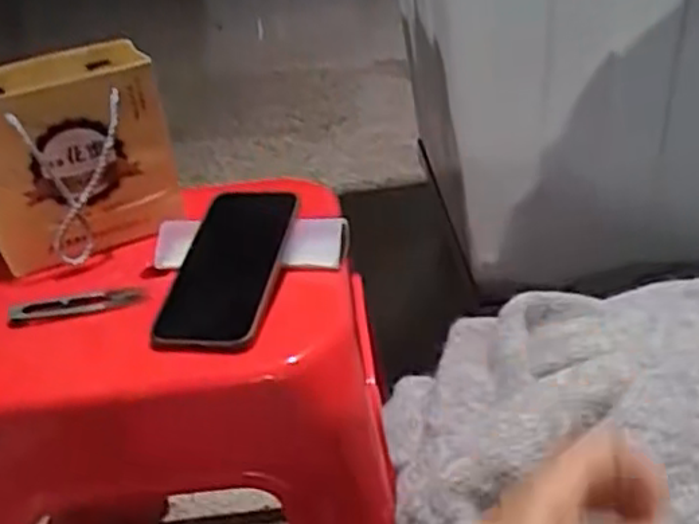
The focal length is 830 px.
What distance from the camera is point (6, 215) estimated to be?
631 millimetres

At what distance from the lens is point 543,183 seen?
1.065 m

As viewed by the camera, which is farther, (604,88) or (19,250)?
(604,88)

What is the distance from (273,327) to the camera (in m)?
0.573

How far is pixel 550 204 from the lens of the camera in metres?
1.096

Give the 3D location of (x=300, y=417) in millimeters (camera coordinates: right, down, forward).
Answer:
(-33, 103, 552)

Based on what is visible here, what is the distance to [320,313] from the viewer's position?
58.6 centimetres

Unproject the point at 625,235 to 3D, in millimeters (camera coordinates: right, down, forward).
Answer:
(369, -35, 1100)

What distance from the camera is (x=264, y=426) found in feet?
1.823

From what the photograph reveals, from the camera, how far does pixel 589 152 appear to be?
39.84 inches

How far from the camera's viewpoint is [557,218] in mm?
1109

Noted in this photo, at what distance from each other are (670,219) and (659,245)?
0.044 m

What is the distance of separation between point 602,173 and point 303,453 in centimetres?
63.9

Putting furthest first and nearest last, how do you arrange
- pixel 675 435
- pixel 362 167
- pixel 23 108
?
pixel 362 167, pixel 23 108, pixel 675 435

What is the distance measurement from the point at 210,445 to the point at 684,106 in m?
0.675

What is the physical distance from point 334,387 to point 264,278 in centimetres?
12.0

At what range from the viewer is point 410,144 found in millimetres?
1704

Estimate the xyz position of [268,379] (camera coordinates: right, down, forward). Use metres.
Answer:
(-0.053, 0.077, 0.544)

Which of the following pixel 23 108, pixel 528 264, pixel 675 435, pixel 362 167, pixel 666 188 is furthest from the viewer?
pixel 362 167

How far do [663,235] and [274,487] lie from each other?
72.6 centimetres

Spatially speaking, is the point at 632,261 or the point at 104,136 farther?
the point at 632,261

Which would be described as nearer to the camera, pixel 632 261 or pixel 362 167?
pixel 632 261

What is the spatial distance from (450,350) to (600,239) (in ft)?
1.569
